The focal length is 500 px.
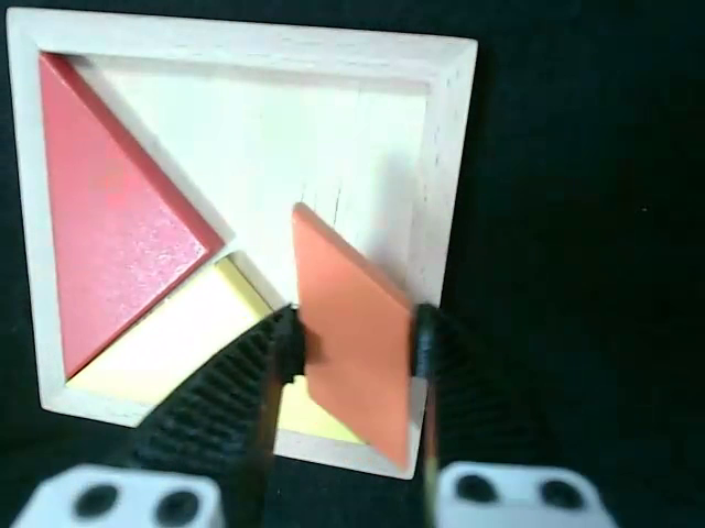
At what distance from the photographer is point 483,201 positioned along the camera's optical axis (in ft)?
0.438

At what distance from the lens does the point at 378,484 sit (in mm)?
161

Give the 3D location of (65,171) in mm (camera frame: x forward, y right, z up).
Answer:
(145, -81, 25)

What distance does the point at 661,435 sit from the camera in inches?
5.69

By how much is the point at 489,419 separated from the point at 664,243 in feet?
0.252

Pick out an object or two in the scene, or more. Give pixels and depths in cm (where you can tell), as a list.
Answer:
- red triangle (116, 220): 14.7 cm
- yellow triangle (182, 348): 15.6 cm
- orange parallelogram (348, 282)

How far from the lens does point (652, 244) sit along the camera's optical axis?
0.131m

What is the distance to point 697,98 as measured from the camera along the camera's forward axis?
120 mm

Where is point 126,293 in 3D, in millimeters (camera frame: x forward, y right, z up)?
(153, -67, -11)

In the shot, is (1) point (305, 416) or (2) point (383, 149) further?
(1) point (305, 416)

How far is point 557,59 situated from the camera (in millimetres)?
122

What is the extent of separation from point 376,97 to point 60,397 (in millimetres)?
141

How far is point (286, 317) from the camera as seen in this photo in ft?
0.403

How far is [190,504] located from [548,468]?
0.055 metres

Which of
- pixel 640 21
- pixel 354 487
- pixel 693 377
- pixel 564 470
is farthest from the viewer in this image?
pixel 354 487

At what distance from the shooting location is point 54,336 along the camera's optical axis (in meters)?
0.161

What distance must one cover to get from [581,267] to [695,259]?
0.093ft

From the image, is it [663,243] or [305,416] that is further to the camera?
[305,416]
